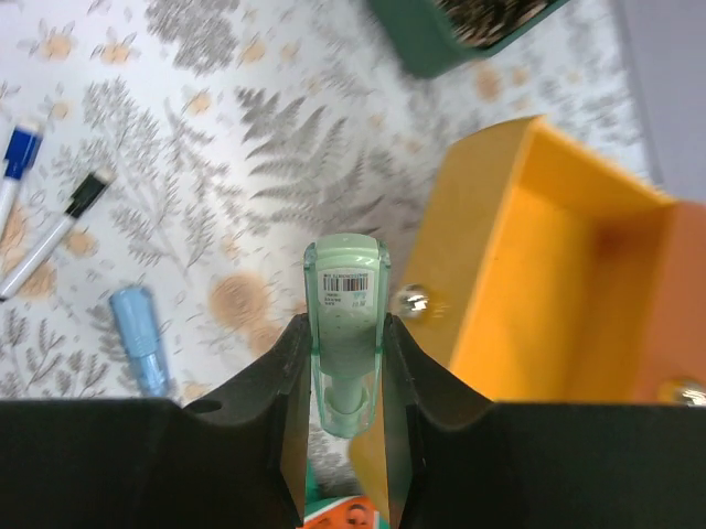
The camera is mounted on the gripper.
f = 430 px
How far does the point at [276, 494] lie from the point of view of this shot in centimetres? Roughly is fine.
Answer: 7 cm
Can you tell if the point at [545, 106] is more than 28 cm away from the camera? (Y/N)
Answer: Y
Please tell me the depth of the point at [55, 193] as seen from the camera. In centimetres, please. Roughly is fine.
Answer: 29 cm
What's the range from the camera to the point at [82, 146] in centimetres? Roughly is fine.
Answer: 30 cm
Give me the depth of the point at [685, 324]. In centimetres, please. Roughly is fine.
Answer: 23 cm
